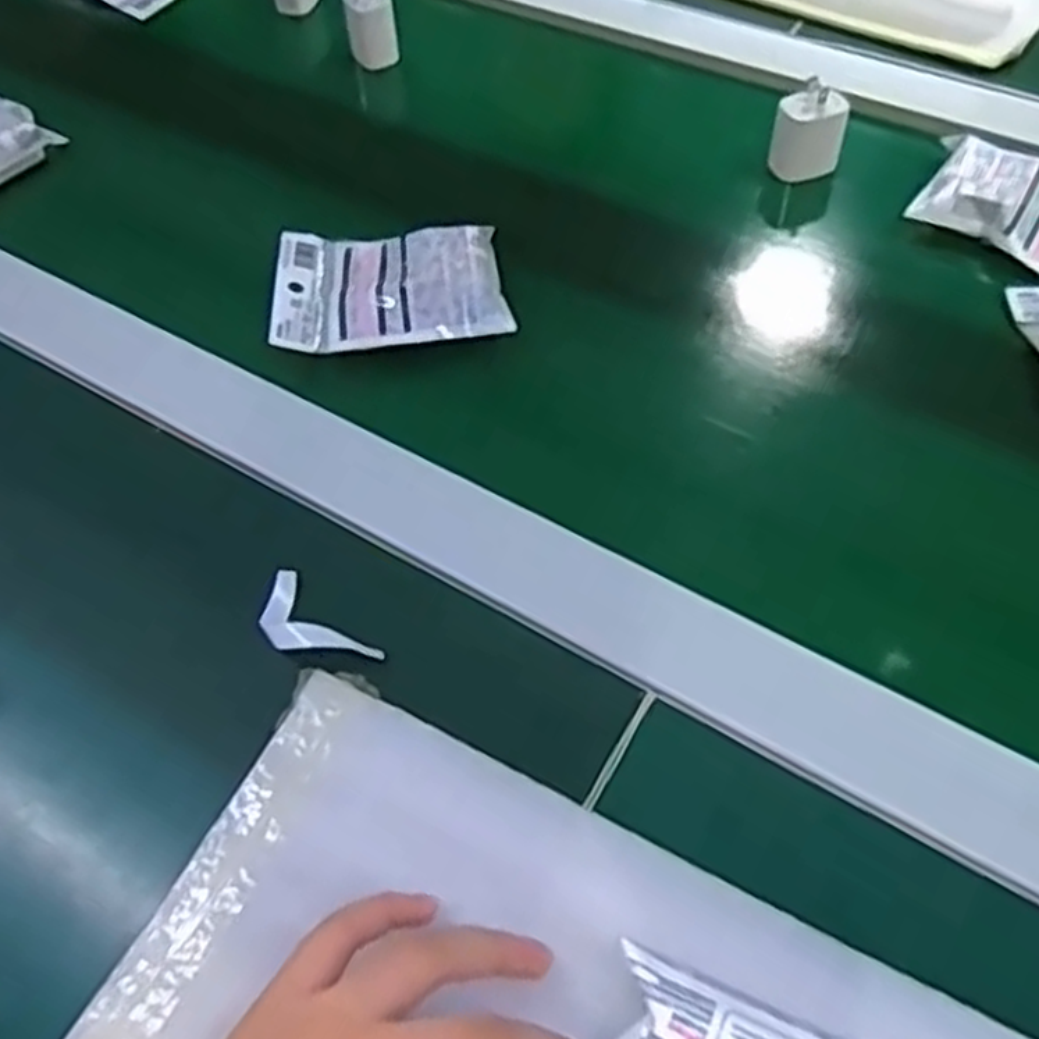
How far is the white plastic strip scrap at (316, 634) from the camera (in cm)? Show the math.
Edges: (278, 569), (379, 662)
Real size ≈ 6.1 cm
Size in pixels = √((379 − 278)² + (662 − 569)²) = 137 px
Focal length ≈ 1040 px
Distance = focal length × real size / size in pixels = 1040 × 6.1 / 137 = 46.3 cm
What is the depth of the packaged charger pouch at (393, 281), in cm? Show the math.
Edges: (267, 334), (517, 325)
Real size ≈ 14.6 cm
Size in pixels = √((517 − 267)² + (334 − 325)²) = 250 px
Distance = focal length × real size / size in pixels = 1040 × 14.6 / 250 = 60.7 cm
